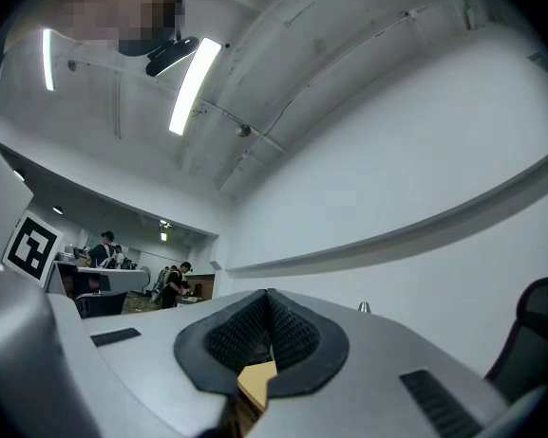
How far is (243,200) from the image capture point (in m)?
2.827

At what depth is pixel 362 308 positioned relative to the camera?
1.673 feet

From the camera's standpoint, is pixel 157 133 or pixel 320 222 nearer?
pixel 320 222

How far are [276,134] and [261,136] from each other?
236 millimetres

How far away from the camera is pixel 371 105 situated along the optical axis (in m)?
1.081

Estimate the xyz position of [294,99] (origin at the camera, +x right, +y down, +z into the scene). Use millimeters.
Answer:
(257, -1388, 1375)

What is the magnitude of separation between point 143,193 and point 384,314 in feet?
11.813

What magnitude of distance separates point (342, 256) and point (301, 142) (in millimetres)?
1580

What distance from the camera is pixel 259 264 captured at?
179.7 centimetres

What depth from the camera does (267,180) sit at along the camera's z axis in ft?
7.530

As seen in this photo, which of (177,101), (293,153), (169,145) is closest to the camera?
(177,101)

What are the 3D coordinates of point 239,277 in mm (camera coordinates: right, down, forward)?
(-577, 999, 2299)

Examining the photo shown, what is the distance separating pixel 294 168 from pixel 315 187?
54.4cm

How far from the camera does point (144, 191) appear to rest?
2096 mm

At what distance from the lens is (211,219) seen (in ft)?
9.149

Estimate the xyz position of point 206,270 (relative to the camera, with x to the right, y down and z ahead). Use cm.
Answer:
(-191.9, 148.8, 371.6)

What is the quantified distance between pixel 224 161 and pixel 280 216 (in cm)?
180.2

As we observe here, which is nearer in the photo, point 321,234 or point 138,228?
point 321,234

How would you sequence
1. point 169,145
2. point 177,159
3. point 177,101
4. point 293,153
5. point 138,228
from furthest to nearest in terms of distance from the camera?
point 138,228 → point 177,159 → point 169,145 → point 293,153 → point 177,101

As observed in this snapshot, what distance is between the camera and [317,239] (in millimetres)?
1183

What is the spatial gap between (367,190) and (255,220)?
1.550 m

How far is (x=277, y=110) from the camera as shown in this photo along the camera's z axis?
1.707 metres
